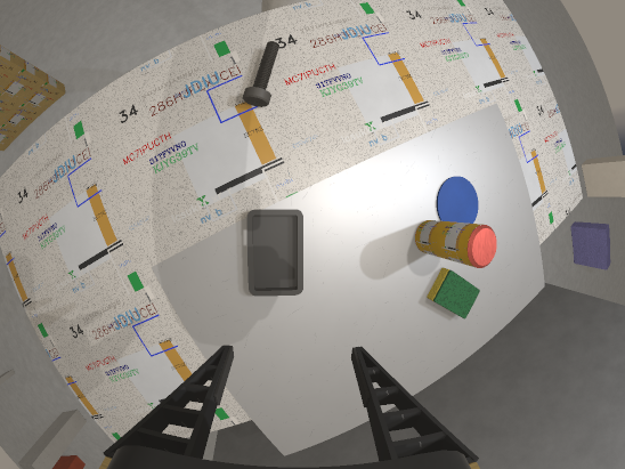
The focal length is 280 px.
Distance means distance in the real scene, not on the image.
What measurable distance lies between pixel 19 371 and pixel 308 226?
8.384ft

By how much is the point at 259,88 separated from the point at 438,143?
29.6cm

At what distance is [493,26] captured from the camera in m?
0.42

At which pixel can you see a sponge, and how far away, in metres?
(453, 292), 0.409 metres

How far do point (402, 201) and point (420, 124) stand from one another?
0.13m

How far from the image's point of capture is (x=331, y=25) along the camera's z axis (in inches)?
14.33

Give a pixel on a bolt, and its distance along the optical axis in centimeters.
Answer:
(259, 91), 32.2 centimeters

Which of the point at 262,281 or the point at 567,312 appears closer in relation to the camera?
the point at 262,281

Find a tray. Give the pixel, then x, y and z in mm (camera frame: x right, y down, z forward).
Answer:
[275, 251], at (-51, 24, 378)

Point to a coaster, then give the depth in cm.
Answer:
(457, 201), 42.1 cm

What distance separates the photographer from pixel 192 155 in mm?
350

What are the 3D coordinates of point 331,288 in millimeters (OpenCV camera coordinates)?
(28, 79, 400)

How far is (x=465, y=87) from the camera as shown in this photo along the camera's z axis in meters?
0.41

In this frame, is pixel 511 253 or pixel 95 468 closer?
pixel 511 253

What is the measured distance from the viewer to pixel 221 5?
112.7 cm

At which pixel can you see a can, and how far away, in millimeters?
[457,242], 307 millimeters

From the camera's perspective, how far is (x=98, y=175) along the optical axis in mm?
324

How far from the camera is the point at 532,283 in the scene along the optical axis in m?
0.48

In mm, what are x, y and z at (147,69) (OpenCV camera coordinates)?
(-253, -259, 321)

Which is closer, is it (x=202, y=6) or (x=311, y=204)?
(x=311, y=204)

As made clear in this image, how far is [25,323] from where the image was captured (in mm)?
1058

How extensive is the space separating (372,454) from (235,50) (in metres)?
0.91
